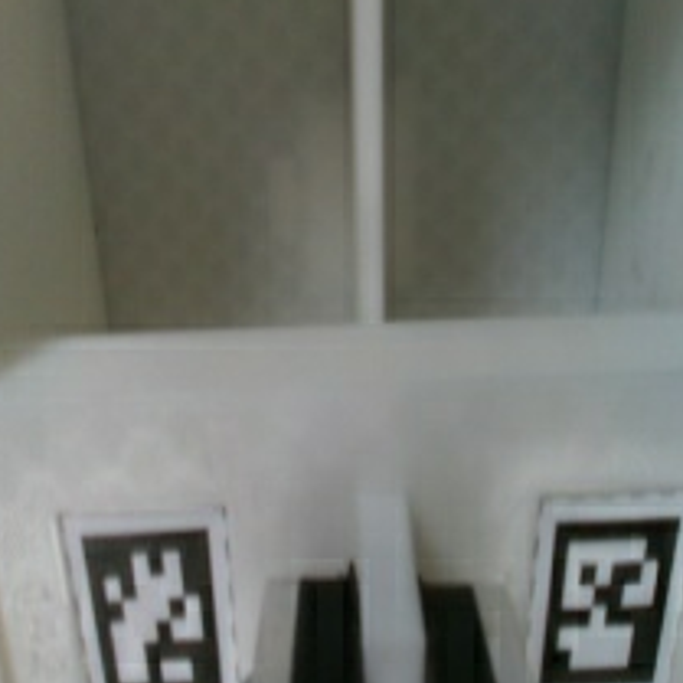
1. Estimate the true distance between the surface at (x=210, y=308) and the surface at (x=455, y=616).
3.0 in
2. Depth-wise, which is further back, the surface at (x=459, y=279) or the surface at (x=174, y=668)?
the surface at (x=459, y=279)
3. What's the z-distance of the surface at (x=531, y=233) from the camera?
4.9 in
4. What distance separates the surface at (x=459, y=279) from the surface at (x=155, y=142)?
2.9 in
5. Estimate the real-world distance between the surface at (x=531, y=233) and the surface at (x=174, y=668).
3.7 in
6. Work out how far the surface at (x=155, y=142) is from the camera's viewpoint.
4.8 in
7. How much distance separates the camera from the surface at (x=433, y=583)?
2.9 in
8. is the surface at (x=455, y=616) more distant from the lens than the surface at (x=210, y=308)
no
